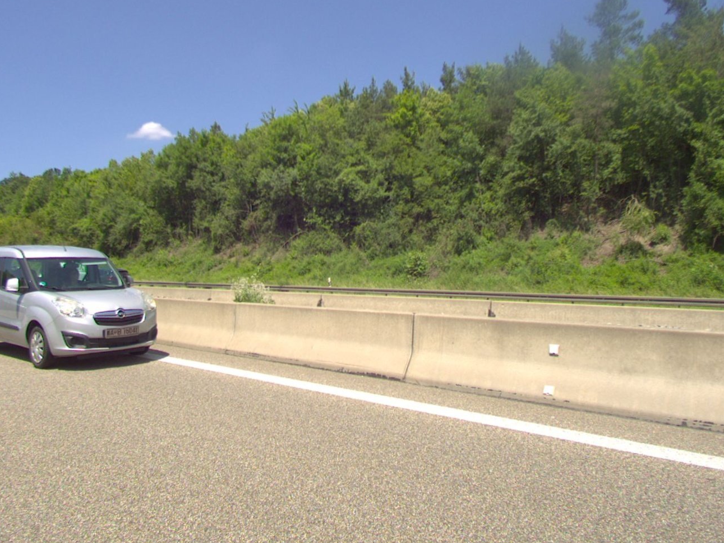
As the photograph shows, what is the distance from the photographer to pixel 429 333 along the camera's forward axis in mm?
6934

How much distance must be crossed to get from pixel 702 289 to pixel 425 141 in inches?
909

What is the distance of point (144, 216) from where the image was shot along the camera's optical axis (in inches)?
2449

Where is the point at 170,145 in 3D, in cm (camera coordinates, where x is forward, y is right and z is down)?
(6386, -2253, -1436)

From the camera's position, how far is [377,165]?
43800 mm

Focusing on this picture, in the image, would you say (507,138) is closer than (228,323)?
No

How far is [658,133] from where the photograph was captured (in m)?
32.8

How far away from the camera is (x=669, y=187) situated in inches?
1394

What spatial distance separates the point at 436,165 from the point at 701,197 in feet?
58.7

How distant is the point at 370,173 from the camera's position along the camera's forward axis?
42929mm

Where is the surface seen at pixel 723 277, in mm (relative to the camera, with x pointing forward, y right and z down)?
(25866, 15787, 225)

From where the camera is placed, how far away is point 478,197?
128 feet

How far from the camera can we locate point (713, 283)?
25546mm

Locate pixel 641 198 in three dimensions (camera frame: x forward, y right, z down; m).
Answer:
(35.17, 16.83, -4.31)

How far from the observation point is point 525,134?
35.1 metres

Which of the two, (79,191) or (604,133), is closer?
(604,133)

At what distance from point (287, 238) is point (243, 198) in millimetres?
7114

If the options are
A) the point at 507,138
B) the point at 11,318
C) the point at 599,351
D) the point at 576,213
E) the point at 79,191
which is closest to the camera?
the point at 599,351

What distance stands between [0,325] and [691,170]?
1331 inches

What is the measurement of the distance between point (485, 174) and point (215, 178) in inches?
1125

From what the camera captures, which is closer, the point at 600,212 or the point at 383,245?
the point at 600,212

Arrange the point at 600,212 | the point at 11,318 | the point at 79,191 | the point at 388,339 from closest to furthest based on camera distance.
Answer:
the point at 388,339 < the point at 11,318 < the point at 600,212 < the point at 79,191

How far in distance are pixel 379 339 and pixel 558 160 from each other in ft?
99.3
